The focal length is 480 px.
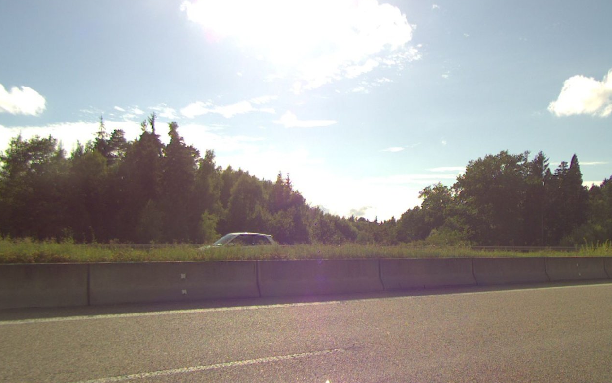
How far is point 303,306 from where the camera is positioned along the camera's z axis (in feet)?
29.9

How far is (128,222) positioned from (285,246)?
55.8m

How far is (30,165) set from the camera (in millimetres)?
59645

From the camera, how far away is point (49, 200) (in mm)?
58489

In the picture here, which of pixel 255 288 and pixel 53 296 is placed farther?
pixel 255 288

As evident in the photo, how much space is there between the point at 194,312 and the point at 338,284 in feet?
14.9

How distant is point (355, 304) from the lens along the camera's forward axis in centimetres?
947

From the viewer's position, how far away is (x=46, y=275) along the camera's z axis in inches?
347

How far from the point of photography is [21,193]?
189 feet

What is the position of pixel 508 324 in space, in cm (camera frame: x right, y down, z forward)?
(328, 207, 751)

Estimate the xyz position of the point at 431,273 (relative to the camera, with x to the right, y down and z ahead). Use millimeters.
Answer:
(3580, 2246, 13394)

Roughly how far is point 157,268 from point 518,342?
22.8 feet

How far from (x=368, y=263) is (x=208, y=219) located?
5760 centimetres

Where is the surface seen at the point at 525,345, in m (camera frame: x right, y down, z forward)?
(2.91, 1.95, 6.11)

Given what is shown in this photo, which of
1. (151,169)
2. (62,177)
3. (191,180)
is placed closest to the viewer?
(62,177)

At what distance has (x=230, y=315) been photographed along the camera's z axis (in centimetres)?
801

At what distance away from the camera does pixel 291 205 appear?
248ft

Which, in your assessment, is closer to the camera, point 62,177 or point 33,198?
point 33,198

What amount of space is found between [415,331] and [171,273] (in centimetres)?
539

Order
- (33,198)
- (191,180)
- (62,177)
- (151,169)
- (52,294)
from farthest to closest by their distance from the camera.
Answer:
(191,180) > (151,169) > (62,177) > (33,198) > (52,294)

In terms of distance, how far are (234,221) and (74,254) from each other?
229 ft

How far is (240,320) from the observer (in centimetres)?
760

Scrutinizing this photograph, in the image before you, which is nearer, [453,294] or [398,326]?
[398,326]
